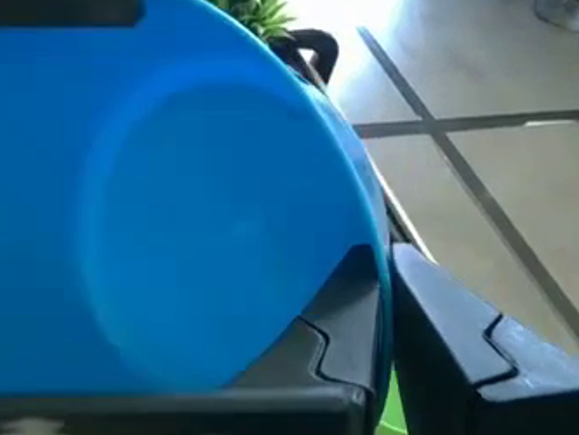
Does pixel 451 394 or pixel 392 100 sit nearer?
pixel 451 394

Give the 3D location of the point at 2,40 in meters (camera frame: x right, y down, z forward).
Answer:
(-0.062, -0.038, 0.125)

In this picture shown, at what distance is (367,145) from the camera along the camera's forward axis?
6.344ft

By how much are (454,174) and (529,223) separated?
0.305 meters

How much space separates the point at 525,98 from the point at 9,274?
8.500 feet

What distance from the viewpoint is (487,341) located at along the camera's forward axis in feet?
0.220

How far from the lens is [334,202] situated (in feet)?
0.434

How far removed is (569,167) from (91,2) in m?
2.372

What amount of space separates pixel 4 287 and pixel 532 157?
7.420 ft

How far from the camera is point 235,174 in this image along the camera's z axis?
0.473 feet

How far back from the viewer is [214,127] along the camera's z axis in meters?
0.142

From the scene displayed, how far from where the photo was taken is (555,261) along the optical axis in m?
1.803

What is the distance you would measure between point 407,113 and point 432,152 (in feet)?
0.673

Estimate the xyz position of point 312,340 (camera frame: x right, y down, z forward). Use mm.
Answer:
(3, 15, 69)

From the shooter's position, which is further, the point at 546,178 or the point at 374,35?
the point at 374,35

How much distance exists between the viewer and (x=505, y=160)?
207.9cm

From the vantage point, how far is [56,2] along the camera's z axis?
0.101 m

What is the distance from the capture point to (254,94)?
0.134m

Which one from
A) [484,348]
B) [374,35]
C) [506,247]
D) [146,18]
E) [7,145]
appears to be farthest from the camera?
[374,35]

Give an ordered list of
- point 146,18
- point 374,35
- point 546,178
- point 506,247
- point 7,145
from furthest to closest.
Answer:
point 374,35, point 546,178, point 506,247, point 7,145, point 146,18

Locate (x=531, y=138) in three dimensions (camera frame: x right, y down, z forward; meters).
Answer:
(0.991, -0.323, 2.221)

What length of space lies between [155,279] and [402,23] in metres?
2.638

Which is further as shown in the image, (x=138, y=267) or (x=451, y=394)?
(x=138, y=267)
